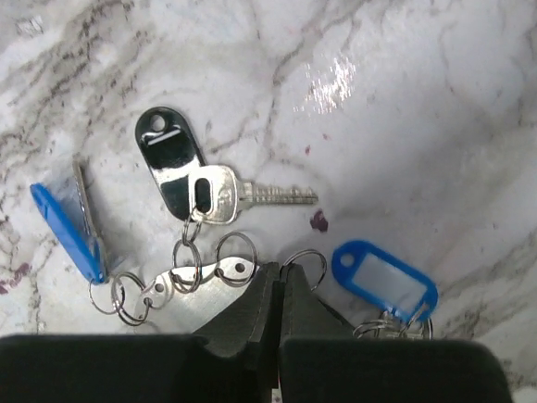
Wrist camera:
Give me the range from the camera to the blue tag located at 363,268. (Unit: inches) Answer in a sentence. The blue tag located at 363,268 appears at a camera distance of 6.1 in.
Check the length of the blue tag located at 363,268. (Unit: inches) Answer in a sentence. In the real world, the longest dimension of the blue tag located at 363,268 is about 2.0 in.
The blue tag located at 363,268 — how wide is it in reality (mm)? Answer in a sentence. Measured across, the blue tag located at 363,268 comes to 22 mm.
